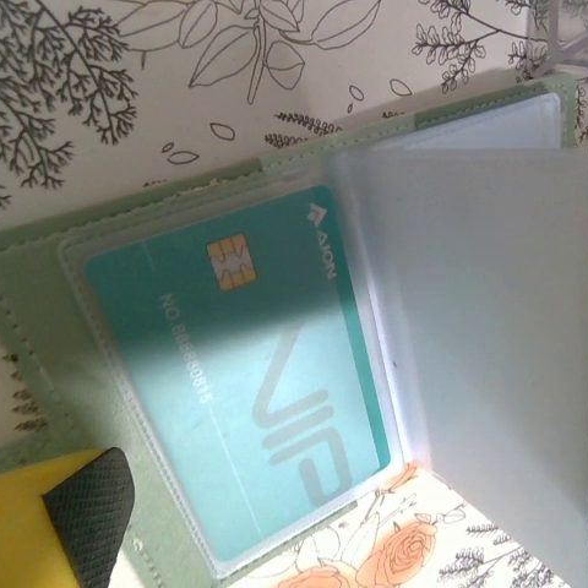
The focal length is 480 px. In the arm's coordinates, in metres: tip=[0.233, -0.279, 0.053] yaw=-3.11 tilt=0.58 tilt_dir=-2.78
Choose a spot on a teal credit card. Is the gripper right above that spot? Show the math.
Teal credit card: pixel (233, 354)
Where the gripper would land: (283, 394)
Gap right in the image ≈ -0.012 m
Gap up in the image ≈ 0.013 m
Image right, in the arm's axes = (cos(yaw), sin(yaw)) = (cos(-3.11), sin(-3.11)) = (-1.000, -0.032)
Image up, in the arm's axes = (-sin(yaw), cos(yaw)) = (0.032, -1.000)
Move = gap right * image right + gap up * image up = -0.012 * (-1.000, -0.032) + 0.013 * (0.032, -1.000) = (0.012, -0.013) m
Target = tip + move = (0.233, -0.279) + (0.012, -0.013) = (0.245, -0.292) m
Distance to move = sqrt(0.012^2 + (-0.013)^2) = 0.018 m
Lined up (within 0.02 m)? 0.018 < 0.02, so yes
